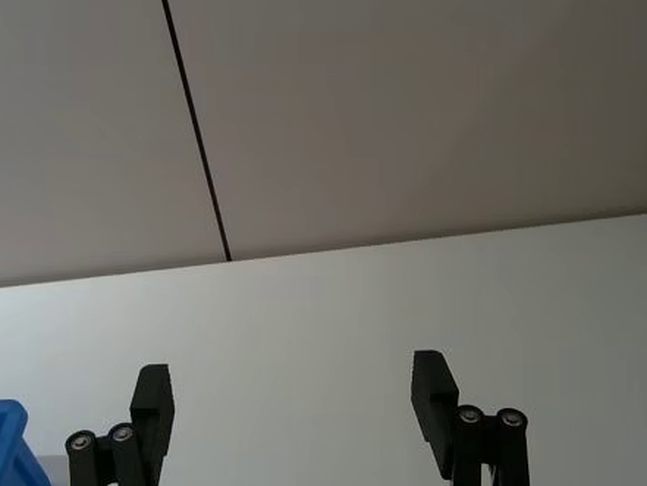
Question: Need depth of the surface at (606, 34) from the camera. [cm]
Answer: 44.6 cm from the camera.

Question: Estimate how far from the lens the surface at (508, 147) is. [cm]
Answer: It's 50.0 cm away.

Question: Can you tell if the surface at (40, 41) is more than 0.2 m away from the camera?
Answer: Yes

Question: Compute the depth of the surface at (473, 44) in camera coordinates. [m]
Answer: Somewhere near 0.444 m.

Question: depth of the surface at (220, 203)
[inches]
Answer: Maybe 20.4 in.

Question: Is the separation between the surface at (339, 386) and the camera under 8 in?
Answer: No

